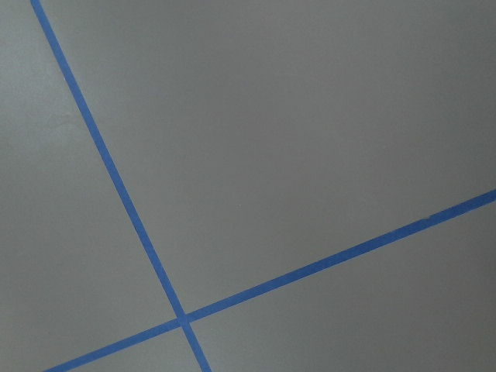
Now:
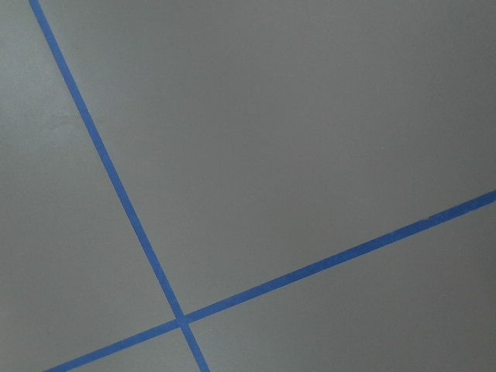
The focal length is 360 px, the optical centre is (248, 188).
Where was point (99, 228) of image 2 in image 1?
[100, 227]
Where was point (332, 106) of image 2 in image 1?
[333, 105]
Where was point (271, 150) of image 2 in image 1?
[272, 150]
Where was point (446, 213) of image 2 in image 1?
[447, 212]
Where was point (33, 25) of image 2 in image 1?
[34, 24]
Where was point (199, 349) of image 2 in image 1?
[200, 349]
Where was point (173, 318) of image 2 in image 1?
[175, 317]
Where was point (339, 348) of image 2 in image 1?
[339, 347]
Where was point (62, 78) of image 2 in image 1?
[63, 78]
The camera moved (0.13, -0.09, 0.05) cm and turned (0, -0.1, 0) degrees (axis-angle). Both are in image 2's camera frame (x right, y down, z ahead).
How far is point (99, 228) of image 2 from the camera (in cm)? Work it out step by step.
Match in image 1: (100, 227)
Lens distortion: small
With the camera's turn undone = (100, 227) rotated by (0, 0.1, 0) degrees = (101, 227)
Parallax in x = 101 - 99 = 2 px, too small to triangulate
Estimated depth ≈ 39.2 cm
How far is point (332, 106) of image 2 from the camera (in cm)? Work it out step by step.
Match in image 1: (333, 105)
Lens distortion: small
With the camera's turn undone = (333, 105) rotated by (0, 0.1, 0) degrees = (334, 105)
Parallax in x = 334 - 332 = 2 px, too small to triangulate
Estimated depth ≈ 34.4 cm
